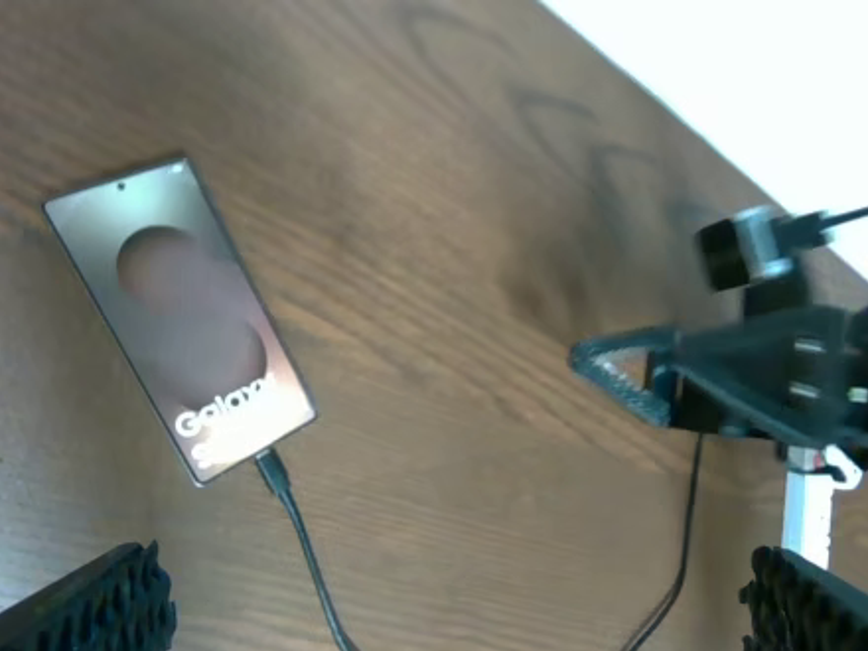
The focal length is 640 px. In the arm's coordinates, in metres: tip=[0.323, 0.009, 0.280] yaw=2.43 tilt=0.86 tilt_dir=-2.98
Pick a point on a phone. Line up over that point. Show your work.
Phone: at (146, 245)
Spot straight below the gripper: (126, 491)
Offset right in the image ~ -0.003 m
Offset up in the image ~ 0.126 m
Image right, in the arm's axes = (cos(yaw), sin(yaw)) = (cos(2.43), sin(2.43)) = (-0.757, 0.653)
Image up, in the arm's axes = (-sin(yaw), cos(yaw)) = (-0.653, -0.757)
Move = offset right * image right + offset up * image up = -0.003 * (-0.757, 0.653) + 0.126 * (-0.653, -0.757) = (-0.080, -0.097) m
Target = tip + move = (0.323, 0.009) + (-0.080, -0.097) = (0.243, -0.088) m
Distance to move = sqrt((-0.080)**2 + (-0.097)**2) = 0.126 m
Lined up before the move (within 0.02 m)? 0.126 >= 0.02, so no
